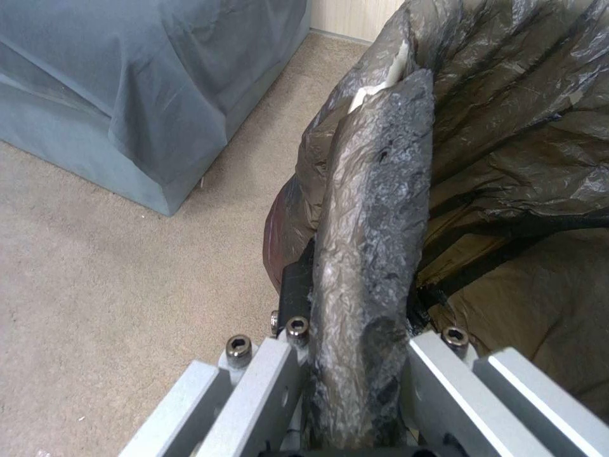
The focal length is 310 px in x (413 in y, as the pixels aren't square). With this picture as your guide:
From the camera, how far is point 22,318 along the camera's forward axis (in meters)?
0.550

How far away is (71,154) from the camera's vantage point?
0.682 m

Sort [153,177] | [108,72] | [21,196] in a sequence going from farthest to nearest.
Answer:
[21,196]
[153,177]
[108,72]

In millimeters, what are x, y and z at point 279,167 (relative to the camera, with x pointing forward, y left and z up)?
(761, 59, 118)

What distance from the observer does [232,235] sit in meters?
0.651

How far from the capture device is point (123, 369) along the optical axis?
504 millimetres

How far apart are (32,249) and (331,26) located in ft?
3.330

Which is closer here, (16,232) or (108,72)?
(108,72)

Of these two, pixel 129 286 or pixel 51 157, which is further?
pixel 51 157

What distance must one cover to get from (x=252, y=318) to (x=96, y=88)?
0.377 metres

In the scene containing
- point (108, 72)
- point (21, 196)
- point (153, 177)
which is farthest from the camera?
point (21, 196)

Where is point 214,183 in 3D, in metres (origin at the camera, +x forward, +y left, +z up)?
(0.730, 0.211, 0.084)

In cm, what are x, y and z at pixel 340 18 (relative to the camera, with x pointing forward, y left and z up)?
(109.8, -13.3, 57.1)

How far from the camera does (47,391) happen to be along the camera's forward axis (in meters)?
0.486

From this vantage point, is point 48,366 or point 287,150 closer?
point 48,366

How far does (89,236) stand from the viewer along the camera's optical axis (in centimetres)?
64.7

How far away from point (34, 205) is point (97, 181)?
13.9 centimetres

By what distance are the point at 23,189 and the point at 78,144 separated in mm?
207

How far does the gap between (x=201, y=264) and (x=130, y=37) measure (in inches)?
12.42

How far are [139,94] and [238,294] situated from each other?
0.298 meters

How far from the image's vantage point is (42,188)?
718 millimetres

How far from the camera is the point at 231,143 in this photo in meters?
0.802

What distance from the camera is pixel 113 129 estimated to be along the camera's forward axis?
46.3 cm
